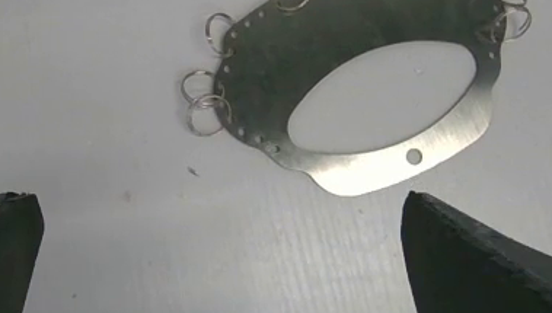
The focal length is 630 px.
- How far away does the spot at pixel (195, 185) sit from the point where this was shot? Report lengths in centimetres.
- 32.5 centimetres.
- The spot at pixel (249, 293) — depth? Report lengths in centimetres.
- 32.2 centimetres from the camera.
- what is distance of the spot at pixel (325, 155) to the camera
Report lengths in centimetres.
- I'd estimate 33.5 centimetres.
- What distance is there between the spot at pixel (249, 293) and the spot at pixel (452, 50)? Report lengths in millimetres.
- My estimate is 169 millimetres.
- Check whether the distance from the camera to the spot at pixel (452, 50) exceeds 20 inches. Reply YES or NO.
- NO
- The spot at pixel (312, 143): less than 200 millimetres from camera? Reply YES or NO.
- NO
